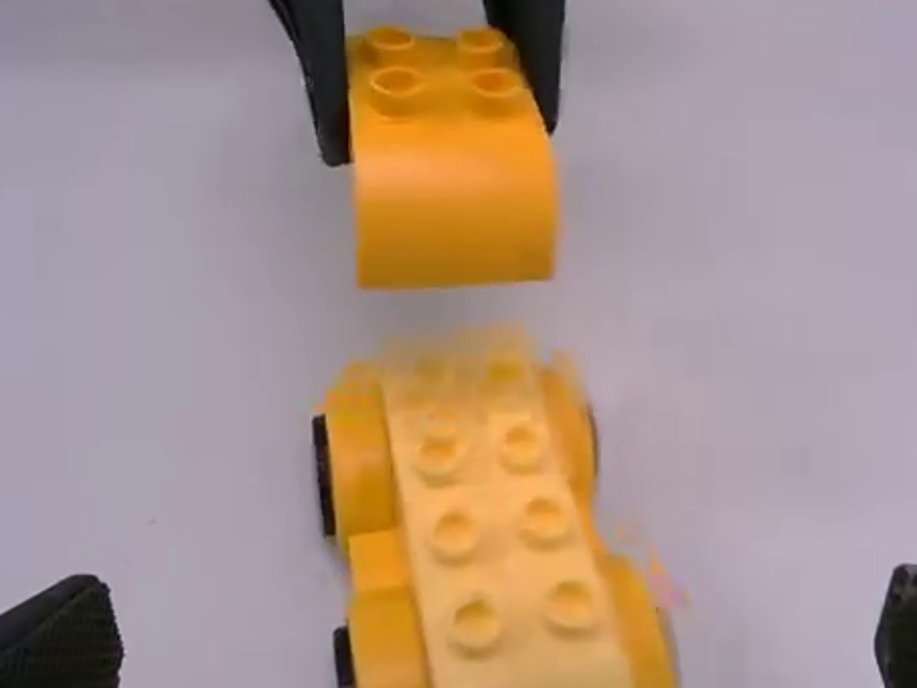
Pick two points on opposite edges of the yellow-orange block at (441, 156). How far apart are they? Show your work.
Actual span ≈ 3.0 cm
Edges: (353, 161), (551, 150)
Span in the image = sqrt((551 - 353)^2 + (161 - 150)^2) = 198 px
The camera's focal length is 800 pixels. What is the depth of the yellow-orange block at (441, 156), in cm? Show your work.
Distance = focal length * actual span / span in the image = 800 * 3.0 / 198 = 12.1 cm
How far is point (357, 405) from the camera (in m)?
0.161
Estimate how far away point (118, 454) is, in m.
0.185
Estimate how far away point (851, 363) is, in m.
0.228
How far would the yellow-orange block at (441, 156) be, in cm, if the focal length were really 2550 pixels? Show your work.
Distance = focal length * actual span / span in the image = 2550 * 3.0 / 198 = 38.6 cm
